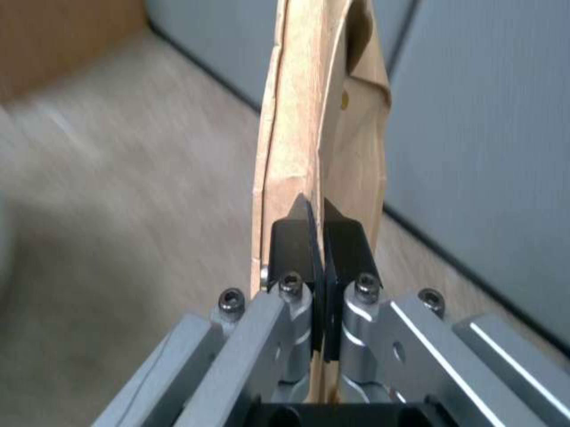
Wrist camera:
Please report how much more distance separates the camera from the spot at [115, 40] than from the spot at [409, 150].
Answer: Something like 154 millimetres.
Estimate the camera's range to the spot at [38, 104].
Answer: 534 millimetres from the camera.
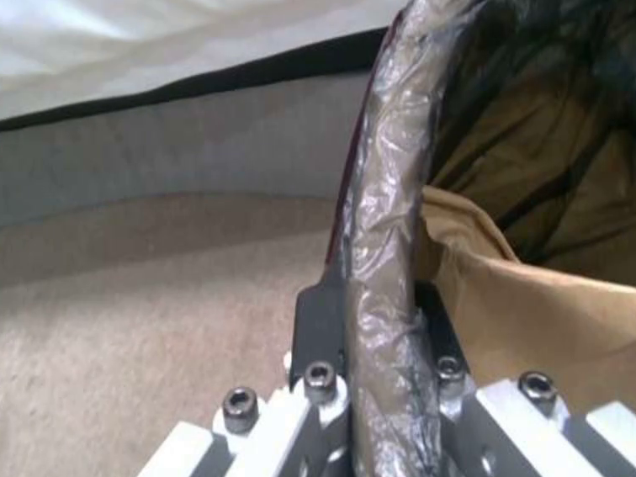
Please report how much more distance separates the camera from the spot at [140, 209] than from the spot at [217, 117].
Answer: Something like 108 millimetres.
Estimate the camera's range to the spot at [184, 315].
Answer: 567 millimetres from the camera.
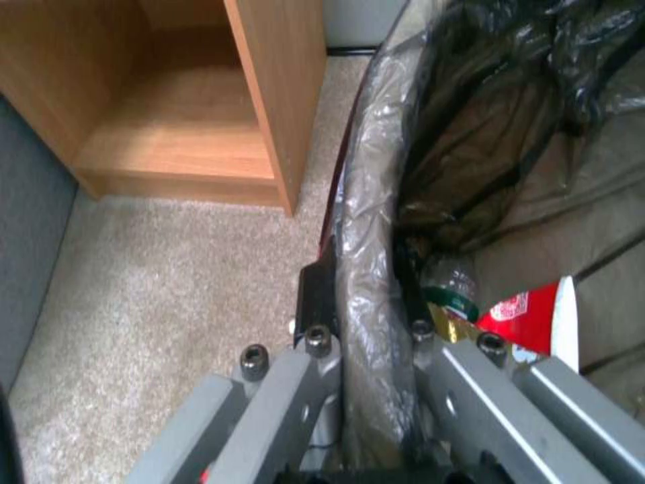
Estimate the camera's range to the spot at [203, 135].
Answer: 551 millimetres from the camera.
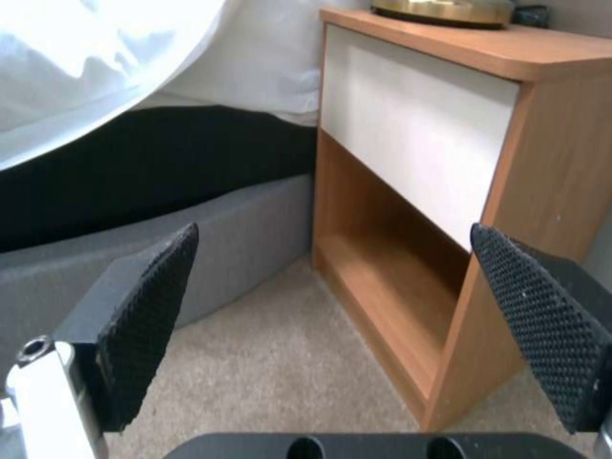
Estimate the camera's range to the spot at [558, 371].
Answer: 81 millimetres from the camera.
